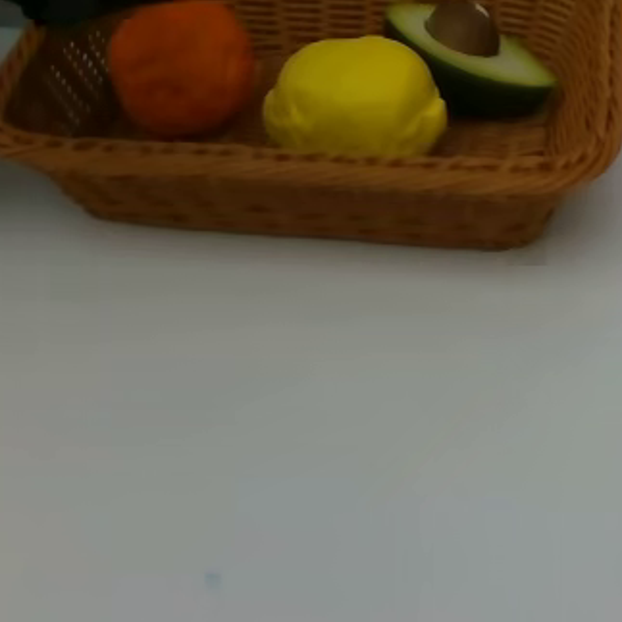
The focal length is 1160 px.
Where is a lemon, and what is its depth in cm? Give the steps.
Position in the image: (361, 97)
Edge pixels: (266, 96), (440, 96)
Size in pixels = 440 - 266 = 174 px
Physical size ≈ 8.2 cm
Distance = focal length × physical size / size in pixels = 1160 × 8.2 / 174 = 54.7 cm
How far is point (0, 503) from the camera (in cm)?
46.6
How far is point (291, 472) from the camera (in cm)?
46.9
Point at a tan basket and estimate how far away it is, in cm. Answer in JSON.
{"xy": [484, 193], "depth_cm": 48.9}
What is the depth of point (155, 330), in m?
0.531
